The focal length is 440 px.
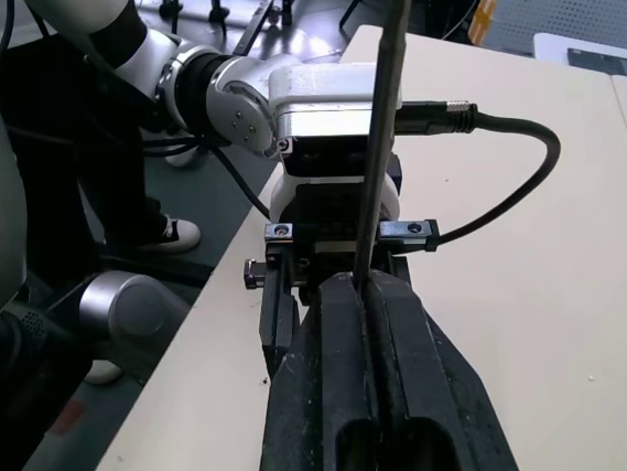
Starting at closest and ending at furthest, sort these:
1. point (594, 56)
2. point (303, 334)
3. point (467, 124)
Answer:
point (303, 334) → point (467, 124) → point (594, 56)

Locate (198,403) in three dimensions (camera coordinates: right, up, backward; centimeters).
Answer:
(-7.5, -11.0, -28.1)

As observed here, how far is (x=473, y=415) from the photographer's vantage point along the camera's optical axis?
0.060 m

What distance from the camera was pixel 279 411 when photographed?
0.061 m

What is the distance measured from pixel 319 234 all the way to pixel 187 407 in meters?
0.180

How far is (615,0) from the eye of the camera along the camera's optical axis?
4.006 feet

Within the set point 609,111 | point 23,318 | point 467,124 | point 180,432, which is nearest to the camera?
point 467,124

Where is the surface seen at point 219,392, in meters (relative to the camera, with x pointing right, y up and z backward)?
(-0.063, -0.105, -0.286)

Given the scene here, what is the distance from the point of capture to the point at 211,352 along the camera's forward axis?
12.02 inches

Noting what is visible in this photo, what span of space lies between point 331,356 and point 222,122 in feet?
0.868

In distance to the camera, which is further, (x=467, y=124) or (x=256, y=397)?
(x=256, y=397)

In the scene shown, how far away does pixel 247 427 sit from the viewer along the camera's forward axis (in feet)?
0.888

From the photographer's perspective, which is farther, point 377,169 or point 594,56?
point 594,56

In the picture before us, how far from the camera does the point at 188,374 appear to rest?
294 millimetres

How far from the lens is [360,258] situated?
0.288 ft

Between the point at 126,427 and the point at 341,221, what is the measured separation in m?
0.207

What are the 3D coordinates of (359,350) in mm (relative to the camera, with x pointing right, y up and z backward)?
(7, -18, -66)

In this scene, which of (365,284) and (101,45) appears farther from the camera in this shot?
(101,45)

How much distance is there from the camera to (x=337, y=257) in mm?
174

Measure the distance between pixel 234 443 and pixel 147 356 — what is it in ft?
0.764

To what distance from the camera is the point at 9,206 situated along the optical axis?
0.278 m

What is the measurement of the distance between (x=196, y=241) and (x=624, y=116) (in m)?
0.963

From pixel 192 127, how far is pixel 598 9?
140.9 centimetres
